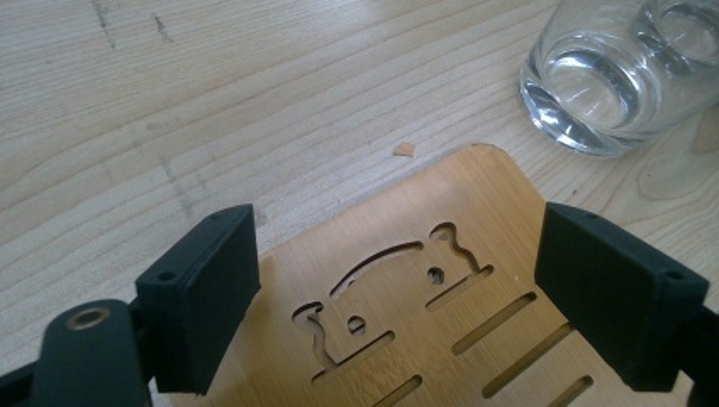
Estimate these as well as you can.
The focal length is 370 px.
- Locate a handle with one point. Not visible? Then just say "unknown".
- unknown
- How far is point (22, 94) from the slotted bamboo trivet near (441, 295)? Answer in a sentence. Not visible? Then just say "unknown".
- The distance of point (22, 94) from the slotted bamboo trivet near (441, 295) is about 17.4 centimeters.
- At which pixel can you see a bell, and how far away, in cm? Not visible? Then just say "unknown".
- unknown
